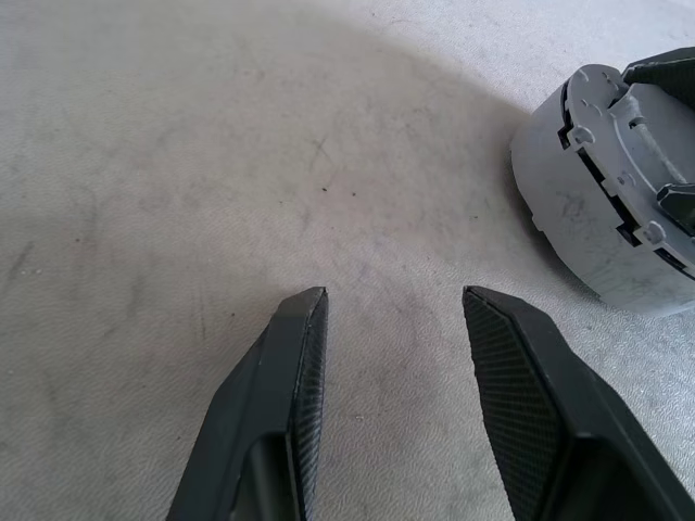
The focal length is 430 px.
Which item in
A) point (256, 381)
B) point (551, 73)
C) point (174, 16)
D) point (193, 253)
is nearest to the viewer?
point (256, 381)

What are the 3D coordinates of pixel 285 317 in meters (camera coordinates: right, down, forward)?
(-0.013, 0.012, 0.090)

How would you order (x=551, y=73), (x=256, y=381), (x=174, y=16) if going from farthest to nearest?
1. (x=551, y=73)
2. (x=174, y=16)
3. (x=256, y=381)

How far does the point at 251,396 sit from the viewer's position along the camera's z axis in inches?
2.60

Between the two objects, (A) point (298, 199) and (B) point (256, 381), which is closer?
(B) point (256, 381)

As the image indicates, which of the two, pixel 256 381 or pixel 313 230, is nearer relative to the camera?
pixel 256 381

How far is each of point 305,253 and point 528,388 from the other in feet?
0.199

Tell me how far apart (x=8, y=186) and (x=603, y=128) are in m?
0.157

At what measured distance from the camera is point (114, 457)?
7.7 cm

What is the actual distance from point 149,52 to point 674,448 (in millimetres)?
191

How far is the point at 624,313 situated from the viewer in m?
0.144

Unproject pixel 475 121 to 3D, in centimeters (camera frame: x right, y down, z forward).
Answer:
(4.9, -5.4, 16.4)

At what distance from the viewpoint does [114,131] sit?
0.105m

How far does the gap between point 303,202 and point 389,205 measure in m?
0.026

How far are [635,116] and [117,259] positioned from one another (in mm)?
152

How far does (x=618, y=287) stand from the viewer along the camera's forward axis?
12.6 cm

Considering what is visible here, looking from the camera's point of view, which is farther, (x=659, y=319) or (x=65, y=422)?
(x=659, y=319)

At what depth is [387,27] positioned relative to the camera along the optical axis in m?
0.169

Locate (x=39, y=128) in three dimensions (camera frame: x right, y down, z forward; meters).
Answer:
(-0.072, -0.031, 0.099)

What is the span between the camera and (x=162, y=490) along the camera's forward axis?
0.251 ft

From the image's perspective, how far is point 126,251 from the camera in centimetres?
9.3

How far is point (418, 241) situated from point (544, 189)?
0.046m

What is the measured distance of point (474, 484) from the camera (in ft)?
0.314
